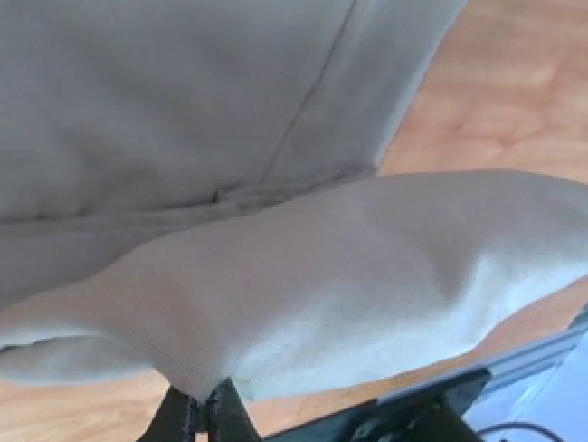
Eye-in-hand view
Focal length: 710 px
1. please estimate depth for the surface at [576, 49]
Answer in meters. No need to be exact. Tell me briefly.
0.45 m.
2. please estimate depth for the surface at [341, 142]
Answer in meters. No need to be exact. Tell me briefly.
Roughly 0.35 m.
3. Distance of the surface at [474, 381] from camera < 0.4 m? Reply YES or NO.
NO
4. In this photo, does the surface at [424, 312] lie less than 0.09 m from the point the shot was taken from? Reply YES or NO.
NO
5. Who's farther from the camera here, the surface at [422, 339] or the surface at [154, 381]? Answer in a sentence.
The surface at [154, 381] is the farther one.
